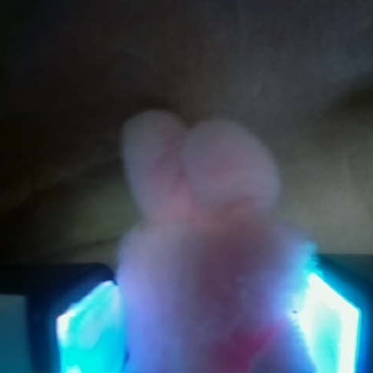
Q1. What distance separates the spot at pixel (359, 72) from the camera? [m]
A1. 0.071 m

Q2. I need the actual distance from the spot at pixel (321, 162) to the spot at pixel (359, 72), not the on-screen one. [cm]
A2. 2.9 cm

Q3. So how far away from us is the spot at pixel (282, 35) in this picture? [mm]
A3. 60 mm

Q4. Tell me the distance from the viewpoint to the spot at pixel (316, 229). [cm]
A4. 7.3 cm

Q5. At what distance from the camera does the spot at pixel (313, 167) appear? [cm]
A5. 7.6 cm

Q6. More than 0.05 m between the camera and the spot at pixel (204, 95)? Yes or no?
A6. yes

